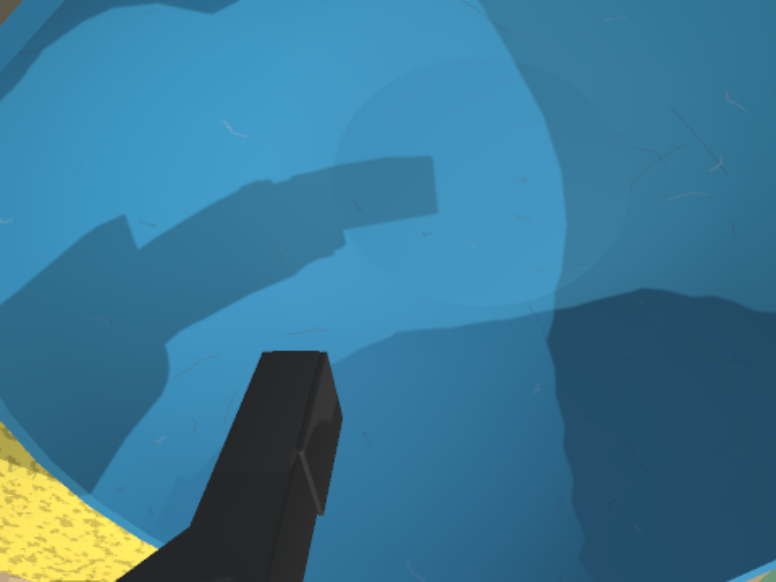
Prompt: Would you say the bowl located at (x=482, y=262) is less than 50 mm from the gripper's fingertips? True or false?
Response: false

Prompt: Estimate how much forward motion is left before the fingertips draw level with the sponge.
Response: 50 mm

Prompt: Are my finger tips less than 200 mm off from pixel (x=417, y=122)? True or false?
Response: true

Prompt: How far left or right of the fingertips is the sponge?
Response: 152 mm left

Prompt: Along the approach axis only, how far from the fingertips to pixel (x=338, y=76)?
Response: 70 mm

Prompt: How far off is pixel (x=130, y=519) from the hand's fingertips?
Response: 106 mm

